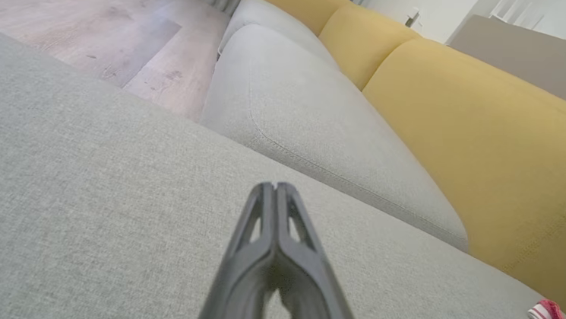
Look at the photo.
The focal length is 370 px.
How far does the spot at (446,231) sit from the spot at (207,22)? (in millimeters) 2392 millimetres.
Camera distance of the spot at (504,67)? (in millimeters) 1445 millimetres.
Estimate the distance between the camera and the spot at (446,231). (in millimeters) 736 millimetres.
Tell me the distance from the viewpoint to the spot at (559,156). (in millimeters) 755 millimetres.
